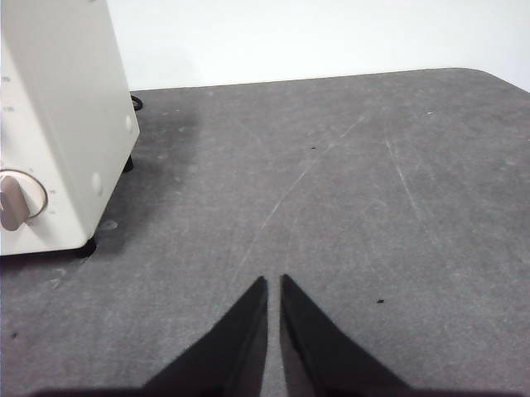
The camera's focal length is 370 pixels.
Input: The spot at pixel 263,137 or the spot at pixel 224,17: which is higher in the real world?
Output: the spot at pixel 224,17
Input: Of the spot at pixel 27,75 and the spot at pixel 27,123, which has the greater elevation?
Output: the spot at pixel 27,75
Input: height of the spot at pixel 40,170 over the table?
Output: 94 mm
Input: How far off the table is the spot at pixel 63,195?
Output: 74 mm
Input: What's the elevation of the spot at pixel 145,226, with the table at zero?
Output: 0 mm
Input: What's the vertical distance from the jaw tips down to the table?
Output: 115 mm
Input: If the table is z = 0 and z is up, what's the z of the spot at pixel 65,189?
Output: 78 mm
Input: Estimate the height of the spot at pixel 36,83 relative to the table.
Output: 146 mm
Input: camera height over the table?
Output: 208 mm
